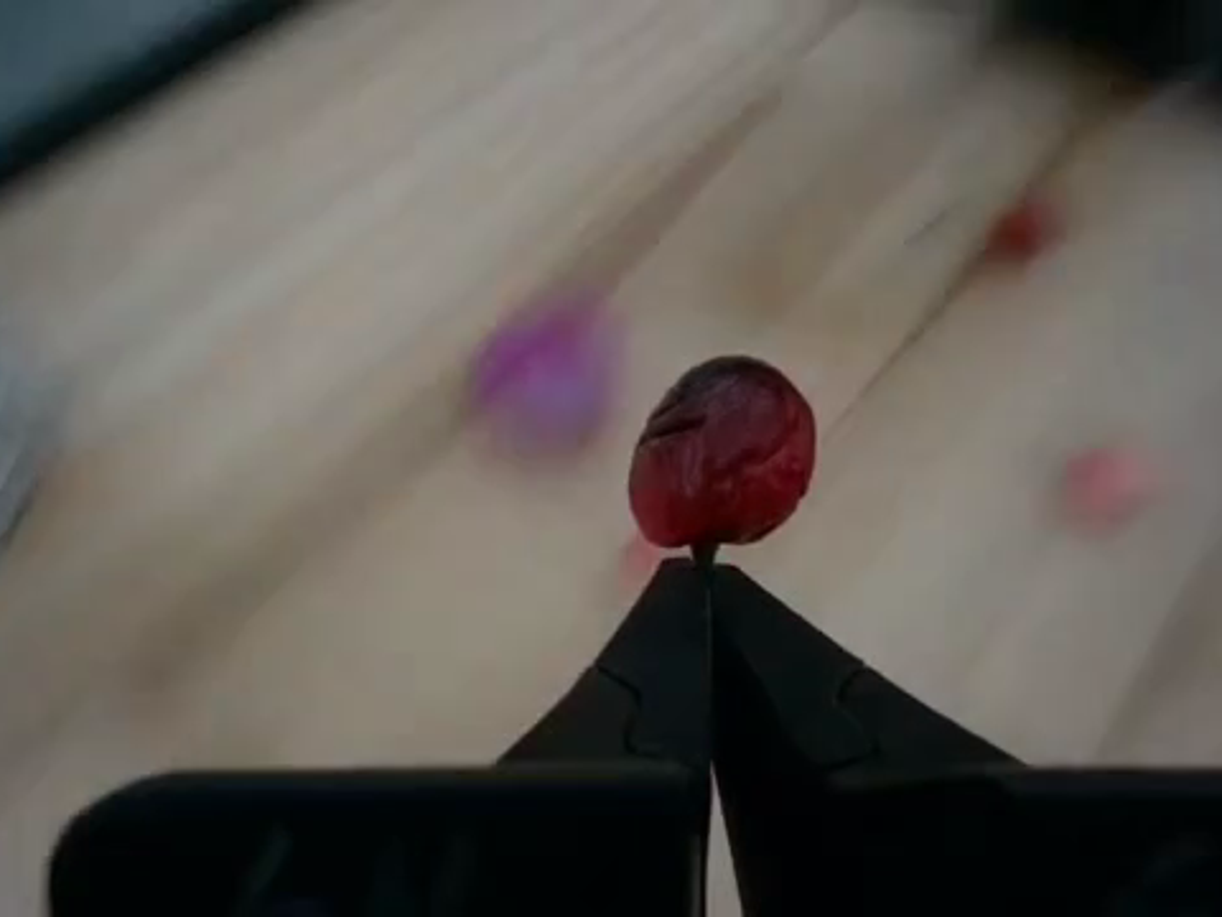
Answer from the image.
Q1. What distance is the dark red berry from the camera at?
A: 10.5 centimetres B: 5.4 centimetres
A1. A

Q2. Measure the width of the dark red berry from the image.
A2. 2.2 centimetres

